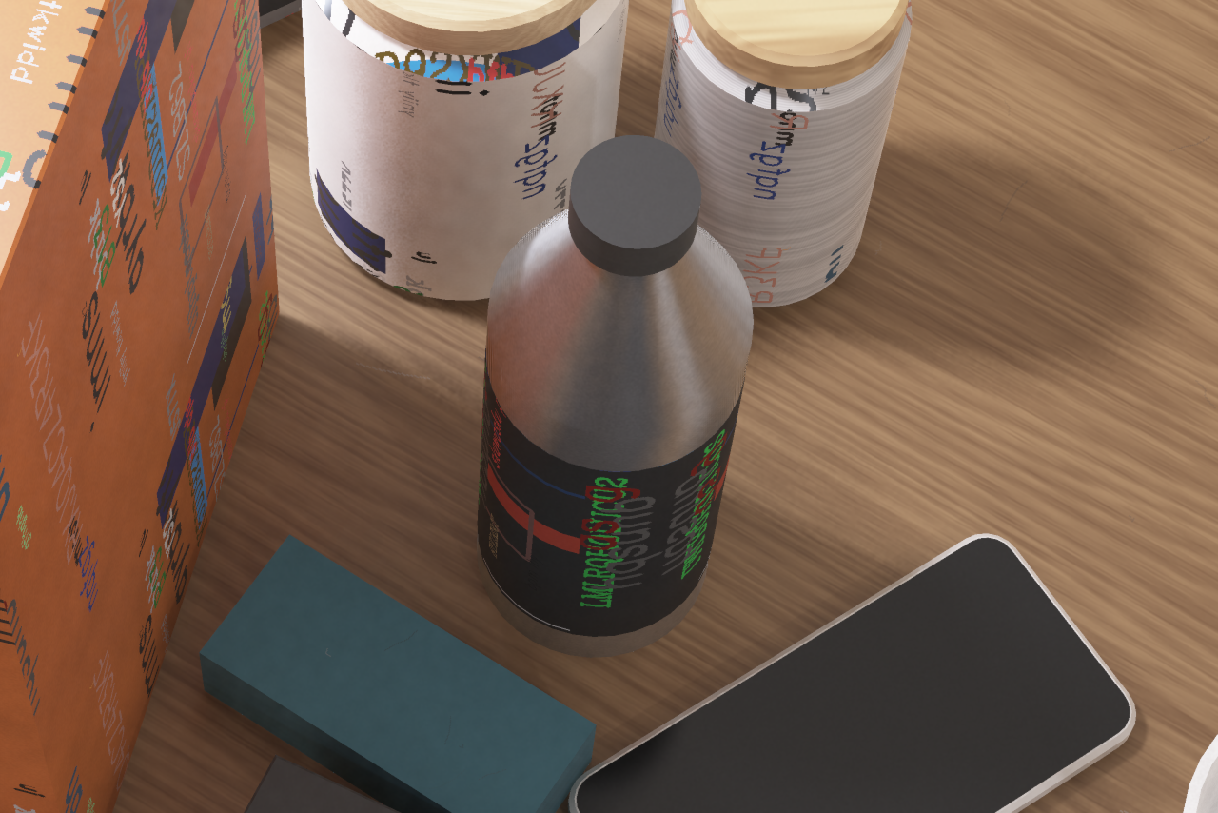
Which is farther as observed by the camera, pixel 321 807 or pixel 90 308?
pixel 321 807

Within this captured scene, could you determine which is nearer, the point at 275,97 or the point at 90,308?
the point at 90,308

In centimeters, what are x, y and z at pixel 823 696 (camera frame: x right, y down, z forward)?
(5.9, 7.9, 92.5)

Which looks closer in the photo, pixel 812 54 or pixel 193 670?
pixel 812 54

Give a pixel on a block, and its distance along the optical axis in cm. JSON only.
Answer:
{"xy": [389, 695], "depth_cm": 89.9}

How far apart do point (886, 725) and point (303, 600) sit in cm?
16.2

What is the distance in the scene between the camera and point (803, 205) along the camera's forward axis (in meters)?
0.93

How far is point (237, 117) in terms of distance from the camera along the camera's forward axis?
844mm

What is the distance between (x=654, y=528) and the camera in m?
0.86

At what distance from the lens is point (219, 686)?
91.5 cm

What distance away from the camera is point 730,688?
36.42 inches

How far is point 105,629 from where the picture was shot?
32.91 inches

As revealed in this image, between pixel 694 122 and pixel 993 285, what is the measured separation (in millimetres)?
130

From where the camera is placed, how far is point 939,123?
3.345 ft

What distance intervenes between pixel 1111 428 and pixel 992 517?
4.6 centimetres

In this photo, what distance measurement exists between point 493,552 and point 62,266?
24.0cm

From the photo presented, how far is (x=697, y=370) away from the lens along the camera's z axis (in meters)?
0.81

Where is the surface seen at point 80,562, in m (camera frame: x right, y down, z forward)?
(-0.123, 0.036, 0.787)
